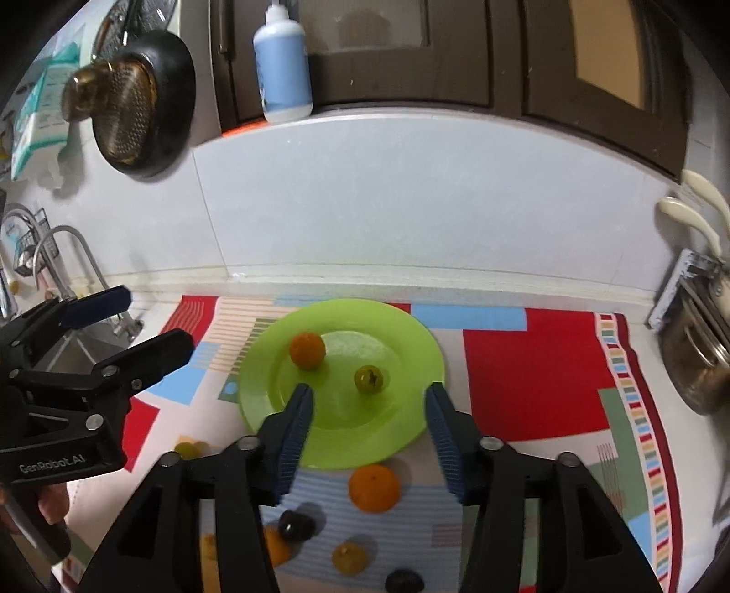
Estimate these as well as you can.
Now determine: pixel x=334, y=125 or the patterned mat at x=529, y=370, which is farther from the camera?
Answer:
patterned mat at x=529, y=370
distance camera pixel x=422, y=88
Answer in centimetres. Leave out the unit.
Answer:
25.2
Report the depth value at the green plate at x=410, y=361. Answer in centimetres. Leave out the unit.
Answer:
29.6
